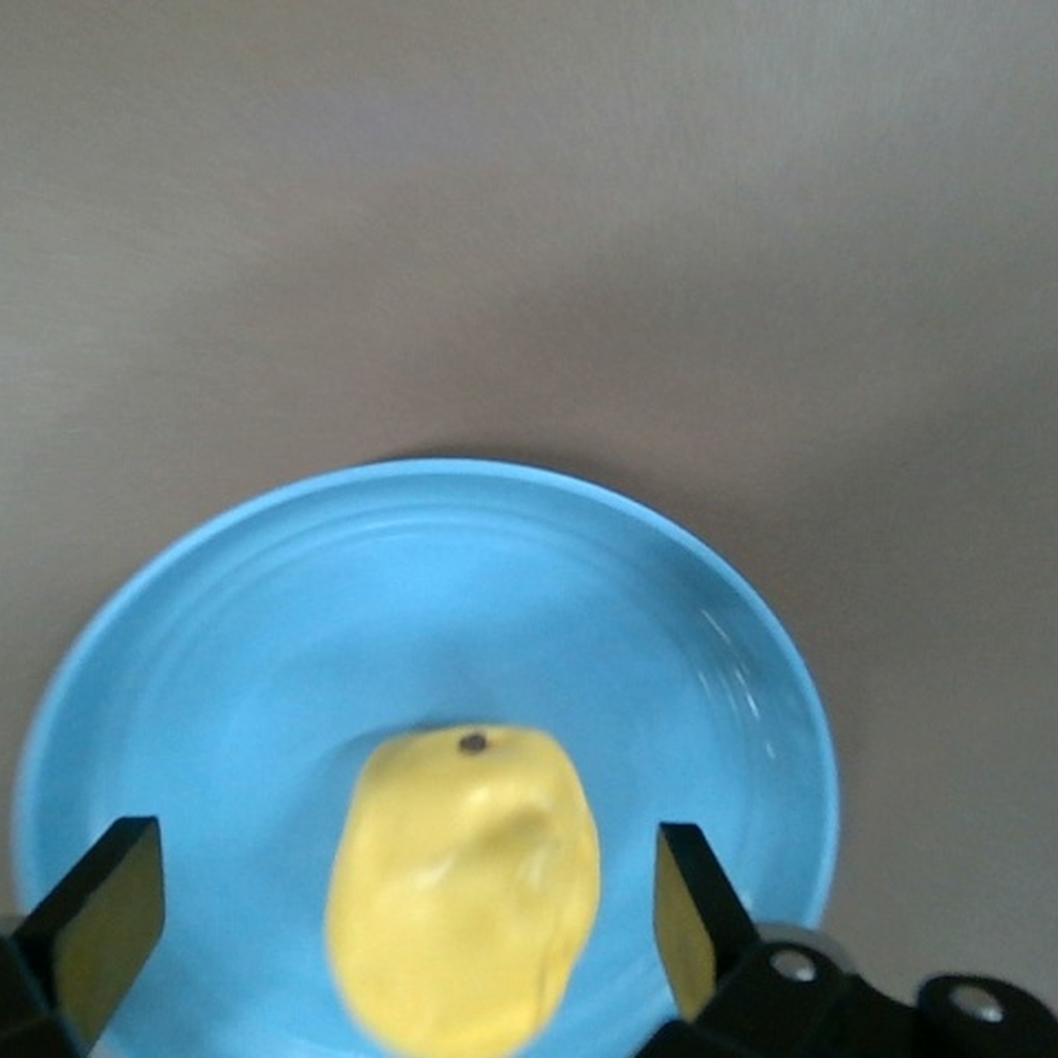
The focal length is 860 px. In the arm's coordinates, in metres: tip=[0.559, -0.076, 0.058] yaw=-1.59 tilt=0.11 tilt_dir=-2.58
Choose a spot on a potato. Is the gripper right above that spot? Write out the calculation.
Potato: pixel (461, 884)
Where the gripper would land: (415, 779)
Error right in the picture: about 0.009 m
Error up in the picture: about -0.018 m
Picture right, in the arm's axes = (cos(yaw), sin(yaw)) = (cos(-1.59), sin(-1.59)) = (-0.019, -1.000)
Picture up, in the arm's axes = (-sin(yaw), cos(yaw)) = (1.000, -0.019)
Move = error right * picture right + error up * picture up = 0.009 * (-0.019, -1.000) + (-0.018) * (1.000, -0.019) = (-0.018, -0.009) m
Goal = tip + move = (0.559, -0.076) + (-0.018, -0.009) = (0.541, -0.085) m
Distance to move = sqrt((-0.018)^2 + (-0.009)^2) = 0.02012 m
Lined up (within 0.02 m)? 0.02012 >= 0.02, so no
